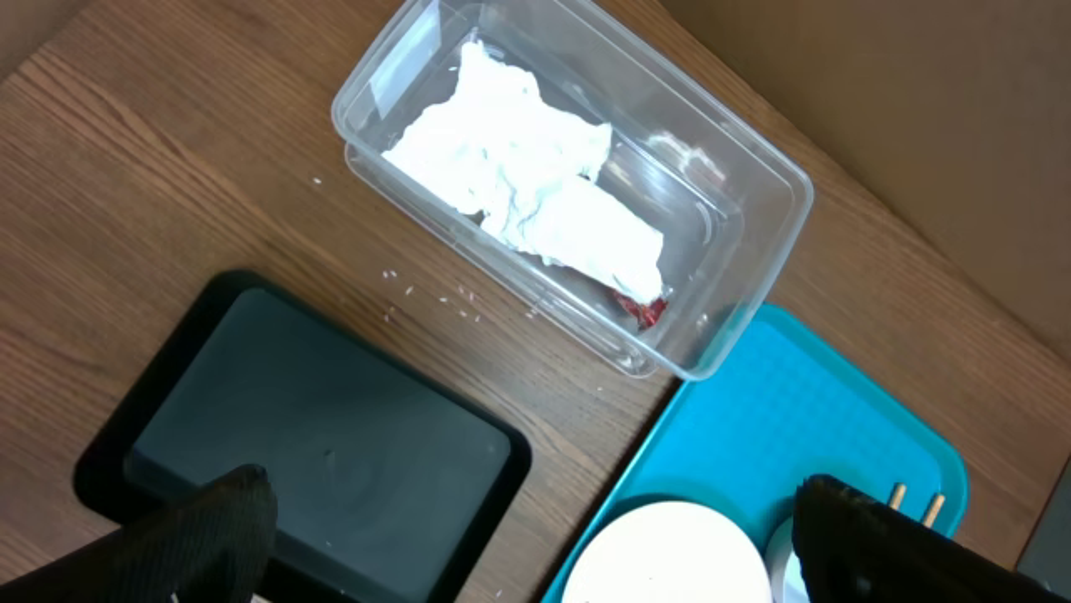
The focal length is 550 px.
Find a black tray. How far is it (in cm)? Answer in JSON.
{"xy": [265, 391], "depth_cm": 41.5}
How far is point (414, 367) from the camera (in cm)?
44.1
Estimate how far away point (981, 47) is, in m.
0.367
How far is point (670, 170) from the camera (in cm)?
49.0
